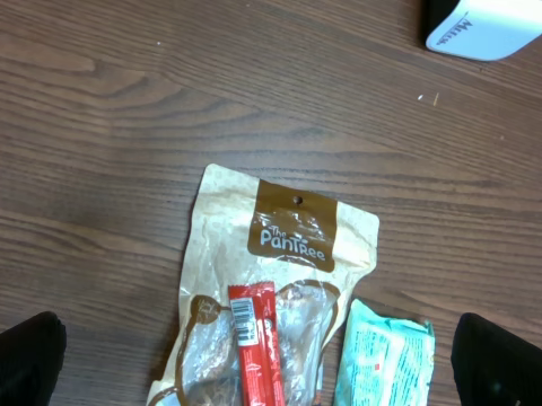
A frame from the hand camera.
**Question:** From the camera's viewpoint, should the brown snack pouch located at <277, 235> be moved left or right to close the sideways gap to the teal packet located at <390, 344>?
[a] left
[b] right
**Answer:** [b] right

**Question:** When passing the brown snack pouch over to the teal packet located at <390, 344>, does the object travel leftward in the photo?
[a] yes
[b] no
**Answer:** [b] no

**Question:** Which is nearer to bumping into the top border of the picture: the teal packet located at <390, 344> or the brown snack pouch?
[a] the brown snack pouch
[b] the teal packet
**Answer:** [a] the brown snack pouch

